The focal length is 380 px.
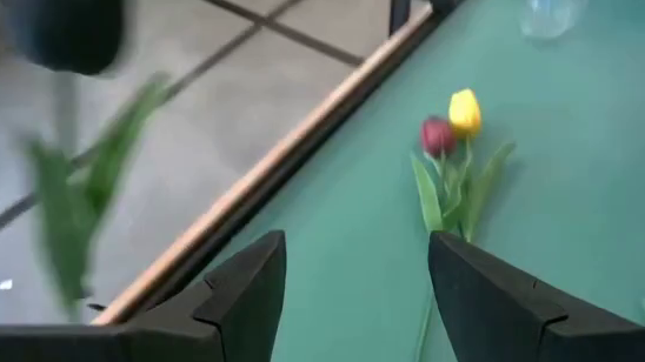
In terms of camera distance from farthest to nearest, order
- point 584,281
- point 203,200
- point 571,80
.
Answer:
1. point 203,200
2. point 571,80
3. point 584,281

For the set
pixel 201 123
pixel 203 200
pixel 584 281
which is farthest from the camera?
pixel 201 123

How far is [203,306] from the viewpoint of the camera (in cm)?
6.3

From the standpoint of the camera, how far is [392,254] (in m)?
0.343

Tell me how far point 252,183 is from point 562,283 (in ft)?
0.966

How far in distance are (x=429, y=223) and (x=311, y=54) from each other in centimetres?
168.0

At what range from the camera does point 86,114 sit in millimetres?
1824

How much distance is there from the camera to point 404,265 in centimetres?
33.6

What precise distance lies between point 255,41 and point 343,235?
1.847 metres

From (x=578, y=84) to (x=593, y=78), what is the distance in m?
0.022

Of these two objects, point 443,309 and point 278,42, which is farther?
point 278,42

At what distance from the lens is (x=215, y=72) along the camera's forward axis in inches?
74.46

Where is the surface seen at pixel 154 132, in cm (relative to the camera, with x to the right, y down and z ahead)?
(-74.5, -21.7, 170.2)

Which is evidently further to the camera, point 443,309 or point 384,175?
point 384,175

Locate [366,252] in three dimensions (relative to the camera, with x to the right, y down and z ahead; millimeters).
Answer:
(40, 65, 348)

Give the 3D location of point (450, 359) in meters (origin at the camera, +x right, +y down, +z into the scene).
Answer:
(0.099, 0.138, 0.290)

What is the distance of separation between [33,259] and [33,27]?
157.3 cm

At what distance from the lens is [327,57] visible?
186.0cm

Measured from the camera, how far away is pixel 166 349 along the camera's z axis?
4.1cm

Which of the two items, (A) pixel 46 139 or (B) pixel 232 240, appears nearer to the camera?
(B) pixel 232 240

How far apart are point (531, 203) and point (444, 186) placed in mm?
83

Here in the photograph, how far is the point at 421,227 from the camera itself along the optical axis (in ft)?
1.164

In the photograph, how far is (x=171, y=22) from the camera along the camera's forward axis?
86.16 inches
